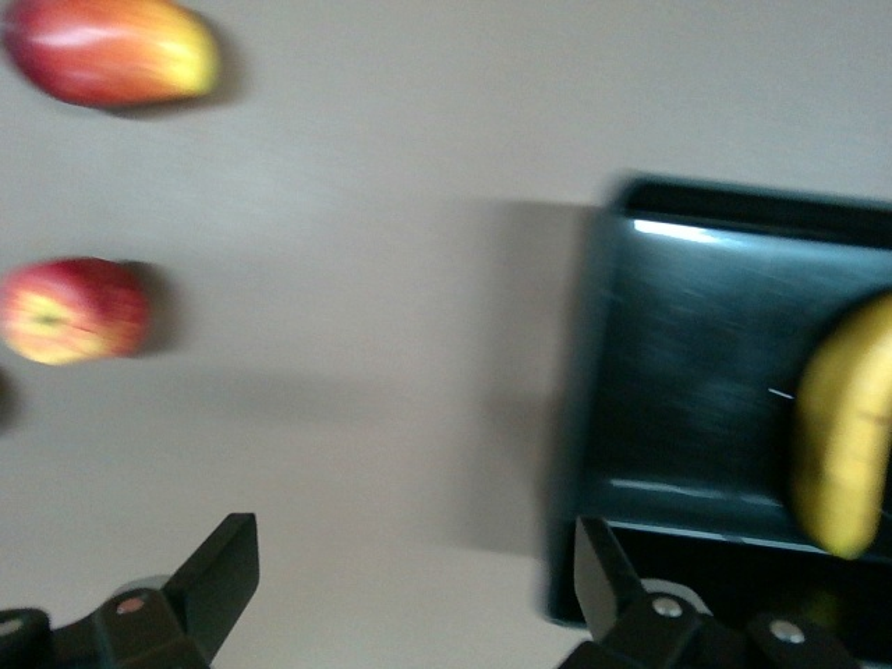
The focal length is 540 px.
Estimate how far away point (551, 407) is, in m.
0.376
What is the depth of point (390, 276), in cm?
36.3
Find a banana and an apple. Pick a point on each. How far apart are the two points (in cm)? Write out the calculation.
Banana: at (843, 396), depth ≈ 32.6 cm
Apple: at (70, 310), depth ≈ 31.6 cm
Offset across the image ≈ 46.7 cm
Depth offset = 32.6 - 31.6 = 1.0 cm
Total distance = √(offset across the image² + depth offset²) = √(46.7² + 1.0²) = 46.7 cm
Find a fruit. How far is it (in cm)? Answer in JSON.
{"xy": [94, 52], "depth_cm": 29.6}
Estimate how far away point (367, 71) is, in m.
0.336
